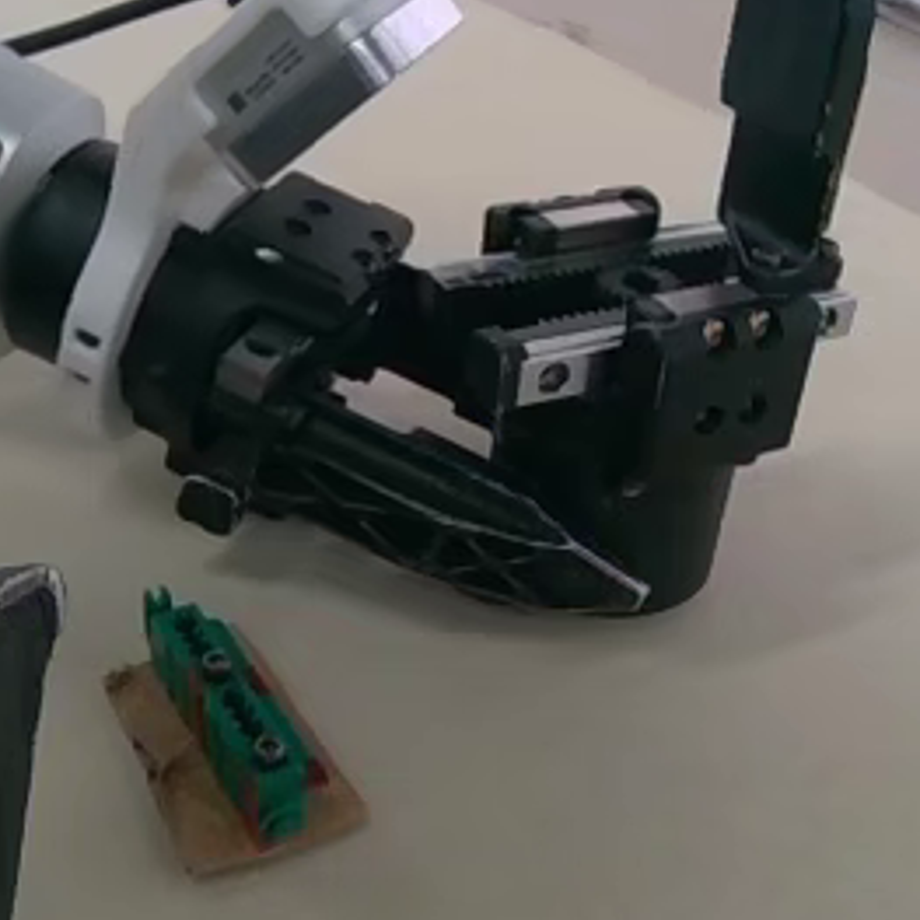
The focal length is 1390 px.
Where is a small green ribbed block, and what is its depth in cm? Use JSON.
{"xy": [243, 729], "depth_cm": 22.4}
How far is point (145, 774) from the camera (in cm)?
22.3
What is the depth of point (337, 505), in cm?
26.0
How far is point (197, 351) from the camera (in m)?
0.256
